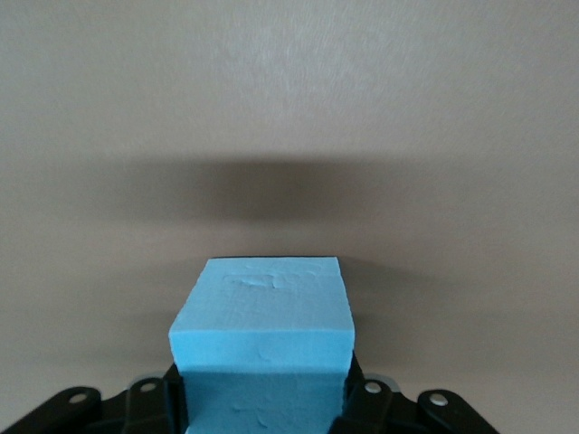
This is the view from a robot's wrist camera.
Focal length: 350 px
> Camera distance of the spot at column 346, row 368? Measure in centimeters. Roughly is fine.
about 12cm
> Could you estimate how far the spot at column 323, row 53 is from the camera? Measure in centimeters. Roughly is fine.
about 14cm
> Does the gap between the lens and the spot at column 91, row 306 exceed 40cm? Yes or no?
no
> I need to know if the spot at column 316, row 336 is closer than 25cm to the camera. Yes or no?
yes
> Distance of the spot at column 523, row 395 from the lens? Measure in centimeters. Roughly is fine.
about 18cm
